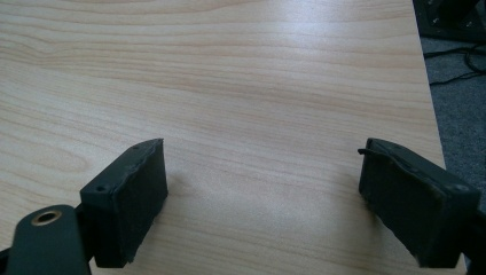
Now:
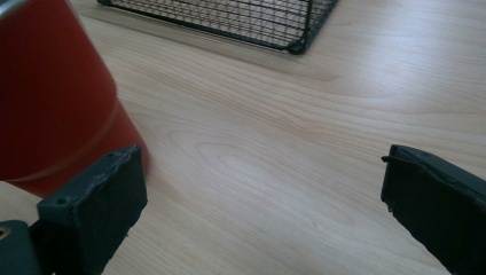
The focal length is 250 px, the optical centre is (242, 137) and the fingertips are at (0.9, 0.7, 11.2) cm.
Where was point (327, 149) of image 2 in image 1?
[77, 76]
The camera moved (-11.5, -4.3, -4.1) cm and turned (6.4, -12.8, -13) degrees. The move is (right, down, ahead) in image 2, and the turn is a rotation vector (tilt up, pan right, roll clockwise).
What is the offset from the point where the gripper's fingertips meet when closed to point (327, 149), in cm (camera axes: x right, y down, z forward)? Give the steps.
In image 1: (77, 76)
Lens distortion: small
Corrected for the turn = (77, 76) rotated by (-6.4, 12.8, 13) degrees = (163, 84)
Disparity in x = 163 - 327 = -164 px
Pixels from centre = 163 - 242 = -79 px
Depth = (focal length * move right - pixels from centre * move ahead) / disparity = (250 * (-11.5) - (-79) * (-4.1)) / (-164) = (-2875 - 323.9) / (-164) = -3198.9 / (-164) = 19.5 cm
Right of the camera = (x - centre x) * depth / focal length = (327 - 242) * 19.5 / 250 = 6.6 cm
Down from the camera = (y - centre y) * depth / focal length = (149 - 137) * 19.5 / 250 = 0.9 cm
From the fingertips = (right, down, depth) - fingertips = (6.6, 0.9, 19.5) - (0.9, 0.7, 11.2) = (5.7, 0.2, 8.3) cm
Between the fingers? no
